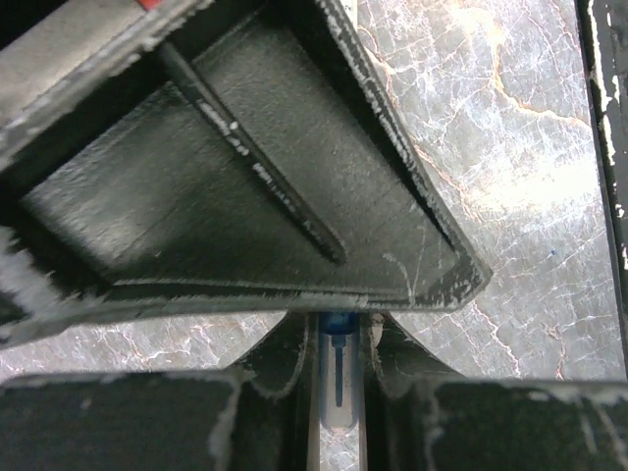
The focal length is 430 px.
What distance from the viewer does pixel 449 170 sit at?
265 mm

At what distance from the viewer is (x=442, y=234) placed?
0.092 m

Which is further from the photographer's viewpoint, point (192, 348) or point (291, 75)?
point (192, 348)

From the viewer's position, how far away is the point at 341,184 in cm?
8.3

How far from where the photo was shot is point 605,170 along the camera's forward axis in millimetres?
245

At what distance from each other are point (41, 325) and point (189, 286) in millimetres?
22

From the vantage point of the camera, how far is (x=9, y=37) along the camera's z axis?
2.59 inches

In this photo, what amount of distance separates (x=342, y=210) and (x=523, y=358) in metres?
0.263

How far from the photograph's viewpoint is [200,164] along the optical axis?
76 millimetres

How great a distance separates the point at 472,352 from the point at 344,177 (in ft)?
0.834

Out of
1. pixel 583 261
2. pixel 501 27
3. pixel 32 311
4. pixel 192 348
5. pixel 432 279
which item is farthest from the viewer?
pixel 192 348

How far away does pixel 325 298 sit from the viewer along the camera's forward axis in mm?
88

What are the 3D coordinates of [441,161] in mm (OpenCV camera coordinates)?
(81, -47, 265)

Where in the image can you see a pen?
[340, 387]

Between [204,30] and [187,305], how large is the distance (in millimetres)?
45

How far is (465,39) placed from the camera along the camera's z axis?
0.803 ft

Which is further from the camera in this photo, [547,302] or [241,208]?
[547,302]

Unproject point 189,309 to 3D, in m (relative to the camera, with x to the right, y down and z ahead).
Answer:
(-0.021, 0.013, 0.076)
